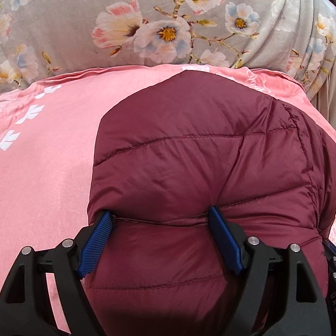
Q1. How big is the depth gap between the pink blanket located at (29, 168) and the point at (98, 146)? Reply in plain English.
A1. Looks like 8.9 cm.

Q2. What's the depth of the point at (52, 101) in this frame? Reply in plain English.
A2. Its depth is about 39.0 cm.

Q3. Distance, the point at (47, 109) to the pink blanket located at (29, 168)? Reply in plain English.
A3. Looks like 26.6 cm.

